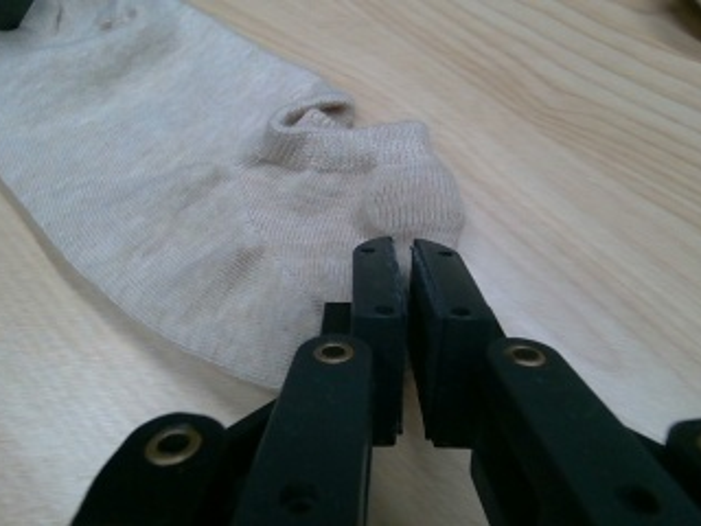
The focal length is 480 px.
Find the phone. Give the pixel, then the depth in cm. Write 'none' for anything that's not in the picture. none
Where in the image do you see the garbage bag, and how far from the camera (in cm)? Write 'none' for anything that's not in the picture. none
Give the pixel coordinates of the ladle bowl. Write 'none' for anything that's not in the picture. none
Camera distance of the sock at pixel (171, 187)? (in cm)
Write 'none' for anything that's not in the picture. 11.1
